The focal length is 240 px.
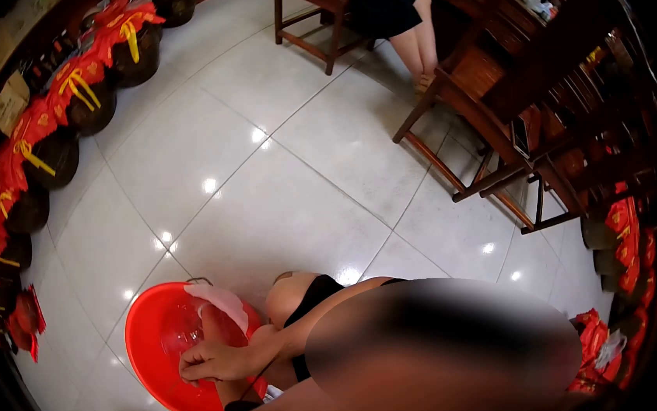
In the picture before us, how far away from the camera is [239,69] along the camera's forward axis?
3.054ft

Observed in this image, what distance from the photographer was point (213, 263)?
0.741m

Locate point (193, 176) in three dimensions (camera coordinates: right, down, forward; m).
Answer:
(-0.483, -0.101, 0.752)

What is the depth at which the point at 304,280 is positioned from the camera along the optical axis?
0.388 m

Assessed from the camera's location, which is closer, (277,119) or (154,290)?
(154,290)

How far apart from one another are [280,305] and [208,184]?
59.7cm

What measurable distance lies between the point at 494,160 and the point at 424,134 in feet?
1.228

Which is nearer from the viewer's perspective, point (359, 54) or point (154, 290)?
point (154, 290)

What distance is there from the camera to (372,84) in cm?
102.9

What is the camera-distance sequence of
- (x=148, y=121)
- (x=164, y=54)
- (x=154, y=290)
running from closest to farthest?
(x=154, y=290), (x=148, y=121), (x=164, y=54)

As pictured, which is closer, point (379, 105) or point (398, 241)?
point (398, 241)

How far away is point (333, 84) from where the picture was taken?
100.4 centimetres

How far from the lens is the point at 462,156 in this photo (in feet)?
3.182

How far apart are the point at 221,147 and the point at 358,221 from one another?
577 millimetres

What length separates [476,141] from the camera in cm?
101.7

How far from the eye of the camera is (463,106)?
1.953 ft

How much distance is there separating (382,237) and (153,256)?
83.6 cm

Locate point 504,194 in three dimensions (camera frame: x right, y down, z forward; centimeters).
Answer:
(89.0, -4.5, 96.0)

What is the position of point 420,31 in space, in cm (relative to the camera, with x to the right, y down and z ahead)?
(37.9, -68.0, 70.9)

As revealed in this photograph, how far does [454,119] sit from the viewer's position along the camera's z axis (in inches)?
40.16

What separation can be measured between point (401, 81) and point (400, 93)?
0.270 feet

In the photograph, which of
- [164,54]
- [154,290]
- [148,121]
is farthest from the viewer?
[164,54]

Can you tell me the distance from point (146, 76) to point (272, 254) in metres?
1.105
